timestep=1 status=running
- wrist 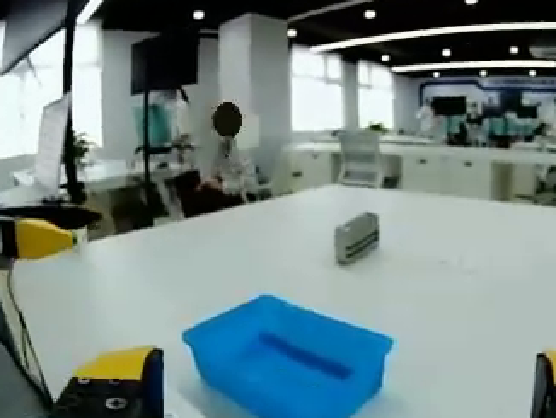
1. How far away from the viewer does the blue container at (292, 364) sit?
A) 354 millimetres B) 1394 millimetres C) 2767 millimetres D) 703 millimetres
A
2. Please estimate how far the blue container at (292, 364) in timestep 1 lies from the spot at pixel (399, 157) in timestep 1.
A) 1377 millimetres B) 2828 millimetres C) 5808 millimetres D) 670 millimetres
B
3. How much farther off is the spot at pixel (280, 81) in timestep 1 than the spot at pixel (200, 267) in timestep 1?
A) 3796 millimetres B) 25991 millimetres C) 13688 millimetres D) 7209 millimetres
A
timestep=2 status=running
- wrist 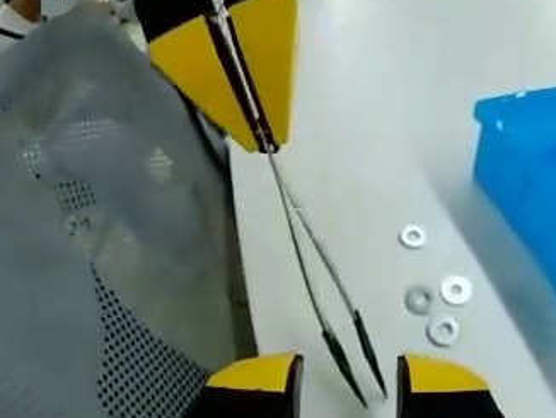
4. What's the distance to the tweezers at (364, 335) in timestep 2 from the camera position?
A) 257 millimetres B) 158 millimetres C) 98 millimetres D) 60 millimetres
B
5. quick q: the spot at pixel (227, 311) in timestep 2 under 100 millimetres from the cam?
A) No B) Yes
A
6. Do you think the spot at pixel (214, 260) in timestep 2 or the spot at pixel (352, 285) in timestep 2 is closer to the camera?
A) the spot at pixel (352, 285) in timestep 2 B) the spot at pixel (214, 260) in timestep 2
A
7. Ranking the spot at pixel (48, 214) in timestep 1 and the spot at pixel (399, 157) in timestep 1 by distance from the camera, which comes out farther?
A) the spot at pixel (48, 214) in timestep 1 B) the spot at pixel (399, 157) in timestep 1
B
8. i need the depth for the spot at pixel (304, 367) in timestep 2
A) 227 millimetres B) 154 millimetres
B
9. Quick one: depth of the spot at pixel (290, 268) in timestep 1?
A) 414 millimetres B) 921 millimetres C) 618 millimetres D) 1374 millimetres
C
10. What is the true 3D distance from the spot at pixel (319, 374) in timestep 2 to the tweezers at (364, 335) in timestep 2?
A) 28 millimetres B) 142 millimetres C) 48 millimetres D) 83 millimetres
A
